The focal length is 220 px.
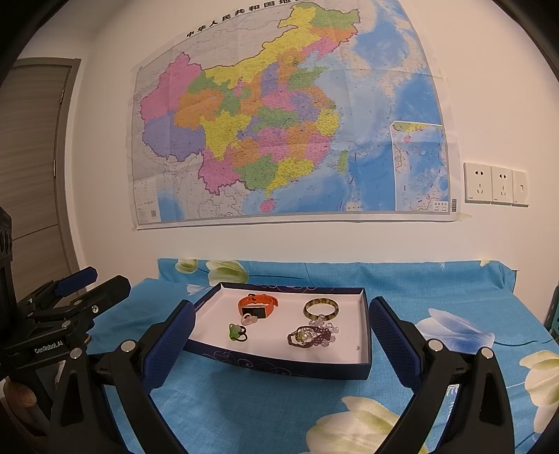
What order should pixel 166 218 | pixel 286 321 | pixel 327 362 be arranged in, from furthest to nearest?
pixel 166 218 > pixel 286 321 > pixel 327 362

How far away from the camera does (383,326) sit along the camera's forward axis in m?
0.088

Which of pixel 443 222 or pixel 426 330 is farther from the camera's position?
pixel 443 222

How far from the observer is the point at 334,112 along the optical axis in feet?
1.214

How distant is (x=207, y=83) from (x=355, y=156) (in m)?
0.417

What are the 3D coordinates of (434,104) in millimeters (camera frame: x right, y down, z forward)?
(327, -293, 296)

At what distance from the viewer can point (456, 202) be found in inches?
13.42

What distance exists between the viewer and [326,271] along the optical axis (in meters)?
0.446

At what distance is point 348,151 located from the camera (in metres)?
0.387

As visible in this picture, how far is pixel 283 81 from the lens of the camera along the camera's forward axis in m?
0.377

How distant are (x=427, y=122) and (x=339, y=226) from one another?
0.307m

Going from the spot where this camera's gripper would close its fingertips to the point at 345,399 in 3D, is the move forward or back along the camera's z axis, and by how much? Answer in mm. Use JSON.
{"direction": "forward", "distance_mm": 53}

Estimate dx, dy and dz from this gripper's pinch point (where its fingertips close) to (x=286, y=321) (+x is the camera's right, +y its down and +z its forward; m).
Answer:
(0.009, 0.097, 0.213)

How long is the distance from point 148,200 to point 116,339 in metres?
0.450

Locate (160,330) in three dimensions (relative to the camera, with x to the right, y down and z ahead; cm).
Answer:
(-5.0, 3.7, 7.3)

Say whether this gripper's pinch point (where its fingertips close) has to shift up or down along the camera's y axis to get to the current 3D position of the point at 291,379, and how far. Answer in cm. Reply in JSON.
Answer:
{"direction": "down", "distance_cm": 13.2}

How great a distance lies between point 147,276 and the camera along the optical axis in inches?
26.53

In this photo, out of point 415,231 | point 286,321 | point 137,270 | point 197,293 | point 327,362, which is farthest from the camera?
point 137,270

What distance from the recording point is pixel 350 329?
301 millimetres

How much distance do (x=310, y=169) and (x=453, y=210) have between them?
0.329 meters

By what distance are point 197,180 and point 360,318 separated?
19.07 inches

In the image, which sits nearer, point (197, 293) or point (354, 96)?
point (354, 96)

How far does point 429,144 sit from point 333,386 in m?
0.460

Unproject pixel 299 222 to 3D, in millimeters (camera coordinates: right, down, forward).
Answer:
(40, -42, 459)

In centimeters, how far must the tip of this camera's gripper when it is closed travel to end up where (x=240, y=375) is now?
17.9

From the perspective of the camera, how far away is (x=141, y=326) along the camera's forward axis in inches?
12.62
